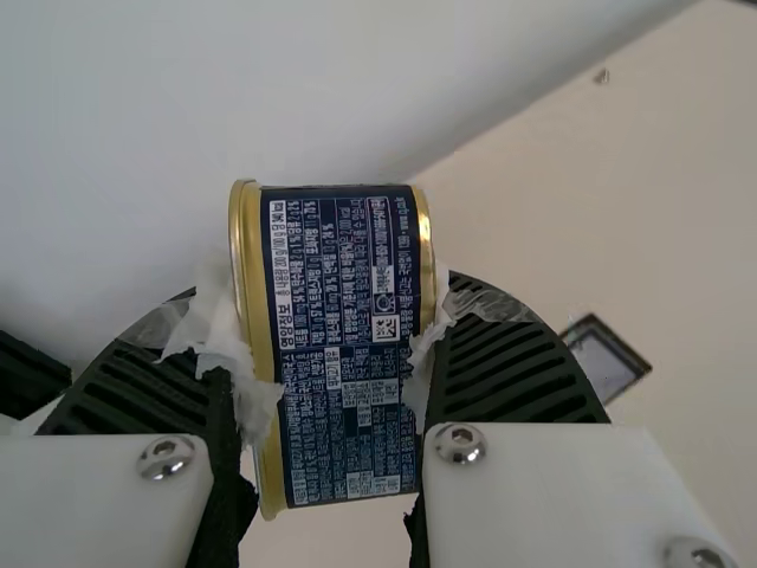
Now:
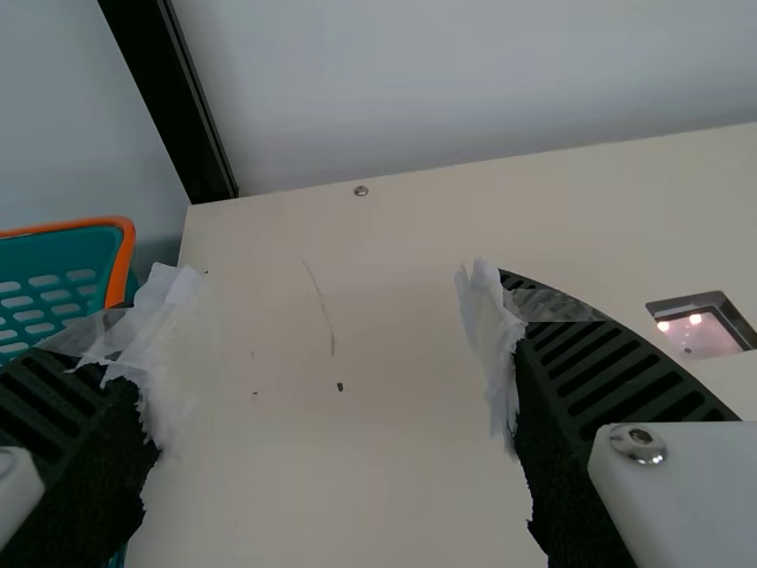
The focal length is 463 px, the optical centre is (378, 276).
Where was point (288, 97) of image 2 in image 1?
[57, 275]
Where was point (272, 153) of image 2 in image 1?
[78, 330]
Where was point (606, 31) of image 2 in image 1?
[376, 63]
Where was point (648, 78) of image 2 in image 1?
[447, 86]
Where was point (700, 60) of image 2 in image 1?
[490, 49]
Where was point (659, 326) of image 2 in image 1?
hidden
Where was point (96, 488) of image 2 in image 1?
on the gripper
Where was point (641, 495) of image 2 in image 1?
on the gripper
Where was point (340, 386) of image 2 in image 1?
out of view
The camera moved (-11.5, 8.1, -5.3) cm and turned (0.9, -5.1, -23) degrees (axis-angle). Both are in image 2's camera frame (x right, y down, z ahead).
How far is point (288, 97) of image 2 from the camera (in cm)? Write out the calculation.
Match in image 1: (57, 275)
Lens distortion: small
With the camera's turn undone = (57, 275) rotated by (-0.9, 5.1, 23) degrees = (137, 171)
Shift in x = 137 - 288 = -151 px
Pixels from centre = 137 - 378 = -241 px
Depth = (focal length * move right - pixels from centre * move ahead) / shift = (463 * (-11.5) - (-241) * (-5.3)) / (-151) = (-5324.5 - 1277.3) / (-151) = -6601.8 / (-151) = 43.7 cm
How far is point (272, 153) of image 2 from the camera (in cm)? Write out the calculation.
Match in image 1: (78, 330)
Lens distortion: small
With the camera's turn undone = (78, 330) rotated by (-0.9, 5.1, 23) degrees = (134, 227)
Shift in x = 134 - 272 = -138 px
Pixels from centre = 134 - 378 = -244 px
Depth = (focal length * move right - pixels from centre * move ahead) / shift = (463 * (-11.5) - (-244) * (-5.3)) / (-138) = (-5324.5 - 1293.2) / (-138) = -6617.7 / (-138) = 48.0 cm
